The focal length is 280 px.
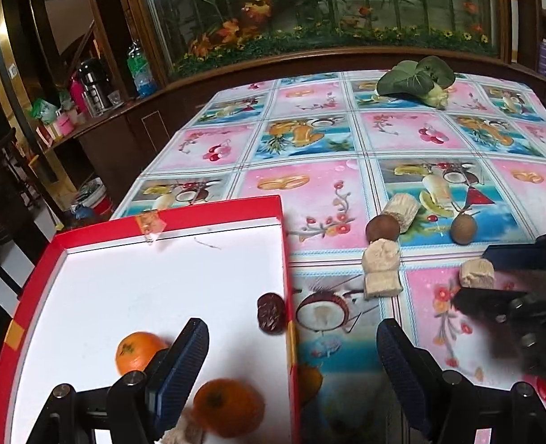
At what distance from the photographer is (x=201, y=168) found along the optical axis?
34.3cm

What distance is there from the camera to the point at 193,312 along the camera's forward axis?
6.95 inches

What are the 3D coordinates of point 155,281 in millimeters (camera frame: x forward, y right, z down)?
(204, -95, 45)

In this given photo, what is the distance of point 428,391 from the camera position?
0.059 m

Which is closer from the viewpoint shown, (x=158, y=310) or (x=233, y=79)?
(x=158, y=310)

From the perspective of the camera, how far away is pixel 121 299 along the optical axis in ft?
0.637

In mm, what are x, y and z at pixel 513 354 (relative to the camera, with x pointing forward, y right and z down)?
(104, 144, 76)

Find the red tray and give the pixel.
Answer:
[277, 218]

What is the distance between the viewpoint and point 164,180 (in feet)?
1.092

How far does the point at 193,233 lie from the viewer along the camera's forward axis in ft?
0.783

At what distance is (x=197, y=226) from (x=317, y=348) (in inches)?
5.72

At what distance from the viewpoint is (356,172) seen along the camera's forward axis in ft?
0.876

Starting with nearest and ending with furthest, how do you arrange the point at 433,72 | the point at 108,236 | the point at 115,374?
the point at 115,374
the point at 108,236
the point at 433,72

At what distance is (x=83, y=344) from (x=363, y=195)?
0.893 ft

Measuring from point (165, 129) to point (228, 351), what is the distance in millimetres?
1438

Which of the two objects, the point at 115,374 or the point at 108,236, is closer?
the point at 115,374

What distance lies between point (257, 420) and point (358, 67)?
130.7 cm

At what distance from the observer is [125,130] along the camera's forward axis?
123.6 centimetres
